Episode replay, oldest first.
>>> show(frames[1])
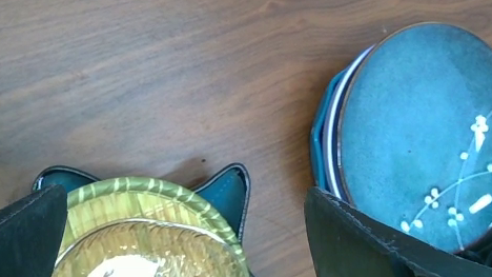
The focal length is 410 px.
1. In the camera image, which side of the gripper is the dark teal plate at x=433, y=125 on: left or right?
right
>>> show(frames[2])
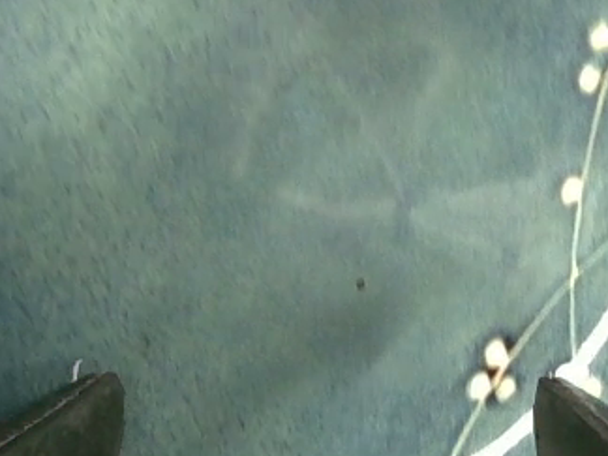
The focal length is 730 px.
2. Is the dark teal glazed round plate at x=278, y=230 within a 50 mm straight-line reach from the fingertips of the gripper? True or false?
True
